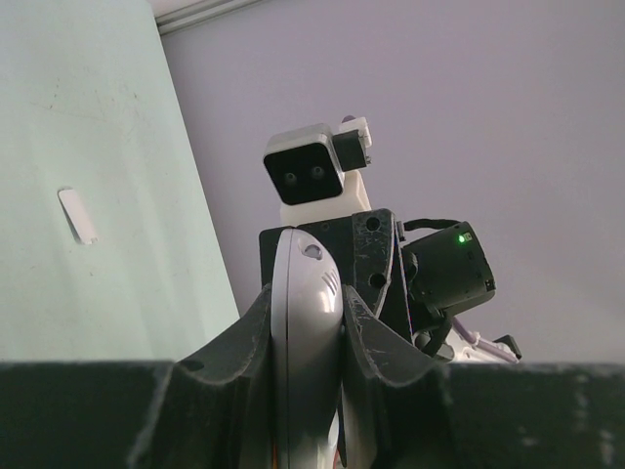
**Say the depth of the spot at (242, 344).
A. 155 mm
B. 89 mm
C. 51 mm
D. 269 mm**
B

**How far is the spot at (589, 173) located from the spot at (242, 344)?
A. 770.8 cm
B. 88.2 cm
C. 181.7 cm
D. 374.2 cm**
B

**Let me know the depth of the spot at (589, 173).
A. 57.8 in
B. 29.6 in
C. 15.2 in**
B

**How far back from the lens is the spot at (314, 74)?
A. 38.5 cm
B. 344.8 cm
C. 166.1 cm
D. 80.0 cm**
D

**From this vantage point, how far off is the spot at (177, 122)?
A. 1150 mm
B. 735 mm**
B

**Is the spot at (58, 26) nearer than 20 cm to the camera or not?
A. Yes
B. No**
B

